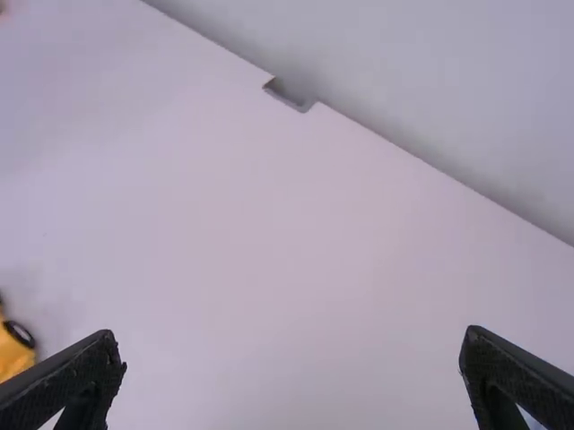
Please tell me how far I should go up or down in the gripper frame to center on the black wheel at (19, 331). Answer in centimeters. Down 11.8 centimeters.
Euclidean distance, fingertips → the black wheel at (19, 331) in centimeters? 26.7 centimeters.
